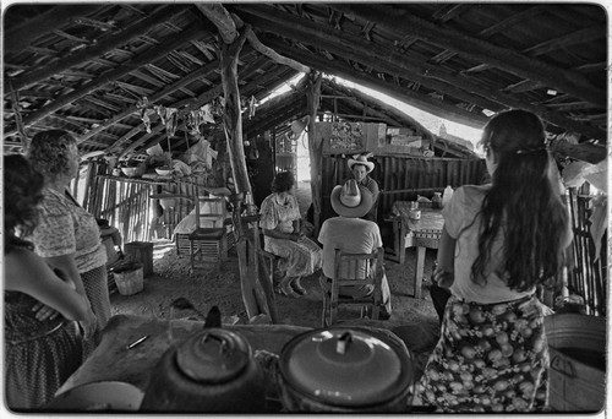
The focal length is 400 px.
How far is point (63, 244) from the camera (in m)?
1.413
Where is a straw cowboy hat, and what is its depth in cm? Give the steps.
Location: (351, 200)
Edges: (332, 195), (372, 203)
Apparent size = √((372 - 332)² + (203 - 195)²) = 41 px
Physical size ≈ 30.9 cm
Distance from the camera = focal length · physical size / apparent size = 400 · 30.9 / 41 = 301.5 cm
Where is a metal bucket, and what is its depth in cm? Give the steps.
Location: (577, 363)
Edges: (574, 314), (579, 412)
Apparent size = √((579 - 574)² + (412 - 314)²) = 98 px
Physical size ≈ 32.4 cm
Distance from the camera = focal length · physical size / apparent size = 400 · 32.4 / 98 = 132.2 cm
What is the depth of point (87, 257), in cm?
177.6
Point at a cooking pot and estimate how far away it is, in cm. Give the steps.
Location: (345, 371)
Edges: (278, 371), (413, 371)
Apparent size = 413 - 278 = 135 px
Physical size ≈ 32.5 cm
Distance from the camera = focal length · physical size / apparent size = 400 · 32.5 / 135 = 96.3 cm
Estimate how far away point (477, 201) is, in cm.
117.0
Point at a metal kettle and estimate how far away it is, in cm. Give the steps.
Location: (207, 376)
Edges: (147, 386), (260, 369)
Apparent size = √((260 - 147)² + (386 - 369)²) = 114 px
Physical size ≈ 26.7 cm
Distance from the camera = focal length · physical size / apparent size = 400 · 26.7 / 114 = 93.7 cm
